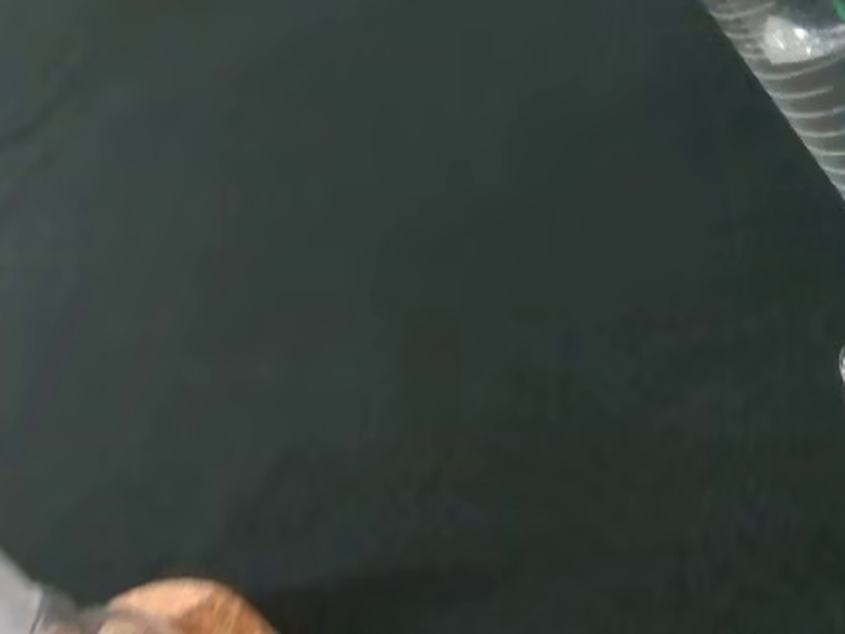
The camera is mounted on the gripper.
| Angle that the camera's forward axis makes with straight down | 55 deg |
